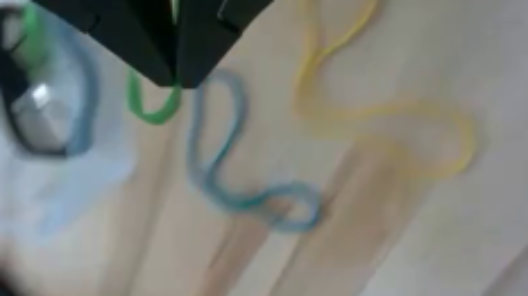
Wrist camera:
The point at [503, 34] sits 0.181 meters from the camera.
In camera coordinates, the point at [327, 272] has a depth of 0.255 meters.
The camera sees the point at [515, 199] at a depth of 0.200 meters.
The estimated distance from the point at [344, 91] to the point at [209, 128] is 0.084 meters.
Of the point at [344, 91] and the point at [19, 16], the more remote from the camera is the point at [19, 16].
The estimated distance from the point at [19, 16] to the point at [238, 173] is 0.197 meters.
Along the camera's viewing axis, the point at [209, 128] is 0.257 meters out.
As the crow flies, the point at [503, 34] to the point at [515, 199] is 0.070 meters.
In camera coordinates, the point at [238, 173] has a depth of 0.259 meters.
